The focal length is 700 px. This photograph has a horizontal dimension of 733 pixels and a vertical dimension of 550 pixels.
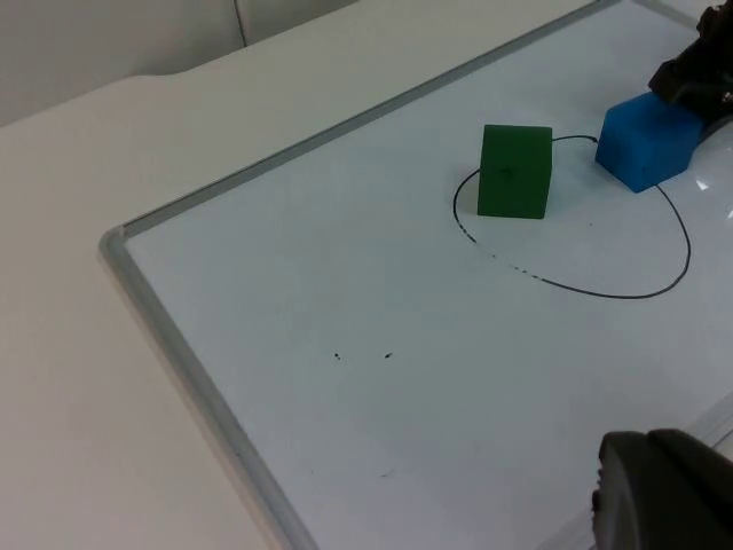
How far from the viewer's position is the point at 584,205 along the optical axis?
1.771 feet

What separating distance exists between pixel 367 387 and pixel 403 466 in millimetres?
59

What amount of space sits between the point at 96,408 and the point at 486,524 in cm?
25.1

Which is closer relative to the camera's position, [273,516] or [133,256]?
[273,516]

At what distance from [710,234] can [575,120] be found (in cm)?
15.8

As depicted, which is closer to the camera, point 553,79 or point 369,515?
point 369,515

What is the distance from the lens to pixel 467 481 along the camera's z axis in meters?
0.401

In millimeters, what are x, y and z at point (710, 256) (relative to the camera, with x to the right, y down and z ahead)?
(239, -22, 498)

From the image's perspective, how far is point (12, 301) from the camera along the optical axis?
514mm

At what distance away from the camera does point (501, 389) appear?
439 millimetres

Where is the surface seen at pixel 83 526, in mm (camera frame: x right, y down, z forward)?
(-162, 135, 399)

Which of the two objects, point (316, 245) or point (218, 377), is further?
point (316, 245)

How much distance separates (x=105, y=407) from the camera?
0.450m

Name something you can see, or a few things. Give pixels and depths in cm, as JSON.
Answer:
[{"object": "blue cube", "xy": [647, 140], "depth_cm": 51.1}, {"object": "green cube", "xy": [514, 172], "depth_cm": 50.4}]

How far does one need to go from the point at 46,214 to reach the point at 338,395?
0.303 meters

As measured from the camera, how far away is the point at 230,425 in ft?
1.429

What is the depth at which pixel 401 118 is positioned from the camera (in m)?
0.627

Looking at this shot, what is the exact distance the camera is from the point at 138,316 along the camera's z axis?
1.633ft
